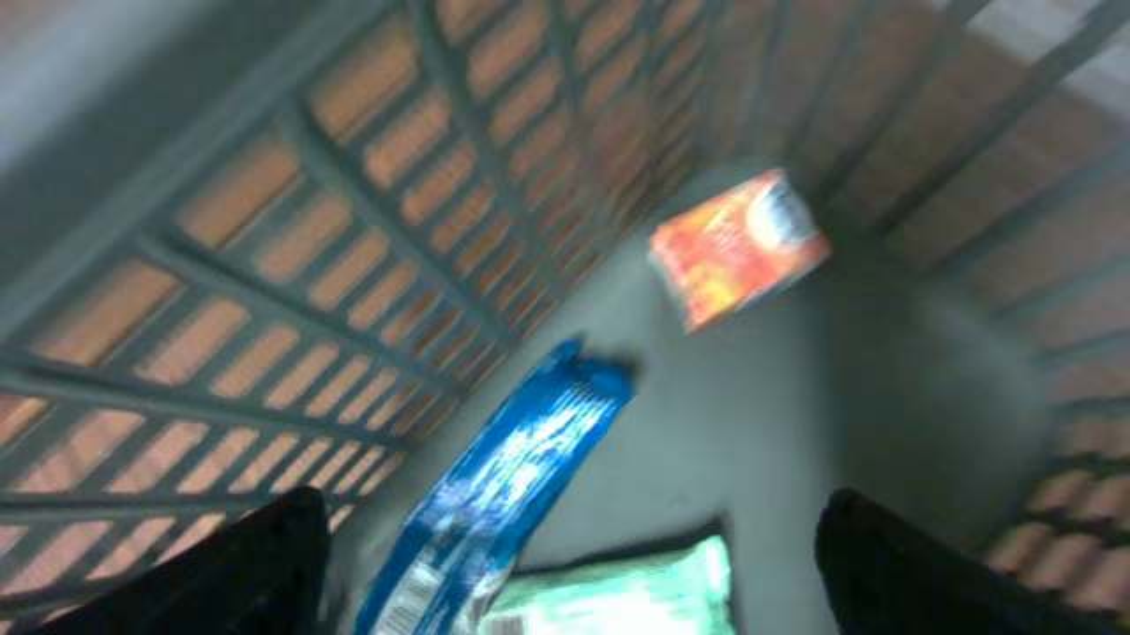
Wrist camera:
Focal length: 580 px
Roughly how long would you say the orange packet is? About 8.7 centimetres
How wide is the orange packet, so I know how far to open the claw? About 5.6 centimetres
How far off is the orange packet from whoever took this picture? About 29.6 centimetres
